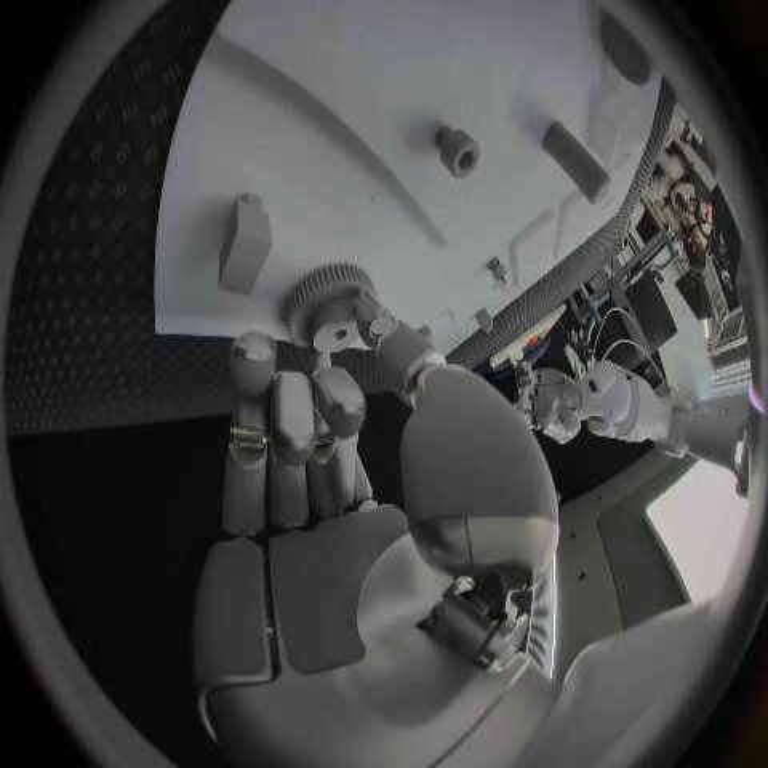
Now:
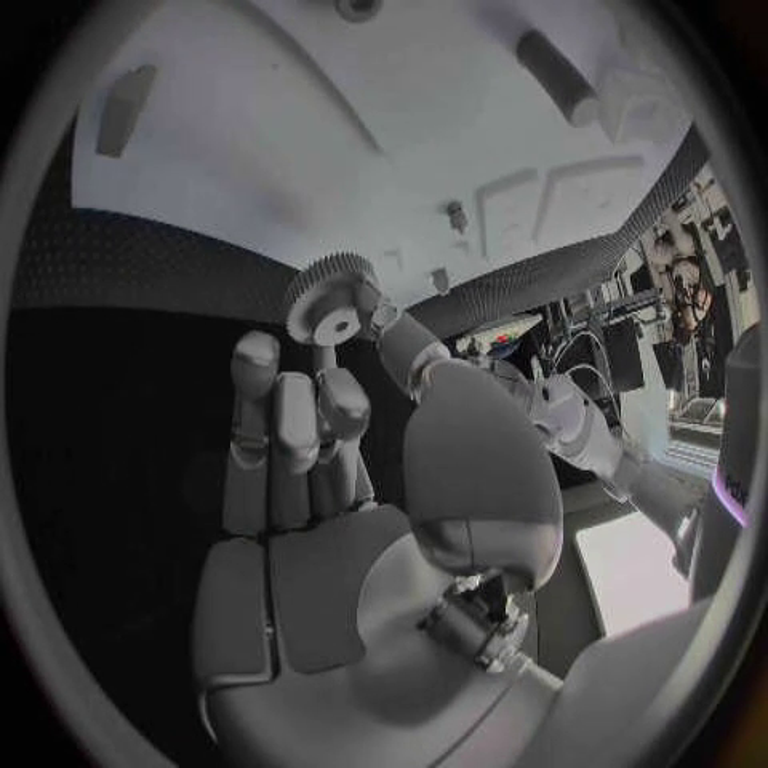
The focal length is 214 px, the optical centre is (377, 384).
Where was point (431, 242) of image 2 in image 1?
[475, 293]
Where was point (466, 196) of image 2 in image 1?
[502, 250]
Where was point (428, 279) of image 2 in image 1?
[472, 321]
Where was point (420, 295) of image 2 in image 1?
[465, 334]
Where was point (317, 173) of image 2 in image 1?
[395, 271]
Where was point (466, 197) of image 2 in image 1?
[502, 251]
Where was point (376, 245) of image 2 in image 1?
[433, 310]
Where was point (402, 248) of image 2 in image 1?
[453, 306]
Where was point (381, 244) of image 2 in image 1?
[437, 308]
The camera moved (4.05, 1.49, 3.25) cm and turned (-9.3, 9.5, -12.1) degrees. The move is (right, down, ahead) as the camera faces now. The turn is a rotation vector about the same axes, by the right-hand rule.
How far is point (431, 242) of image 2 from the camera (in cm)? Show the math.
Match in image 1: (475, 293)
Lens distortion: too large to triangulate
Depth ~ 19.3 cm
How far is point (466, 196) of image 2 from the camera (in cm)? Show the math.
Match in image 1: (502, 250)
Lens distortion: too large to triangulate
Depth ~ 13.6 cm
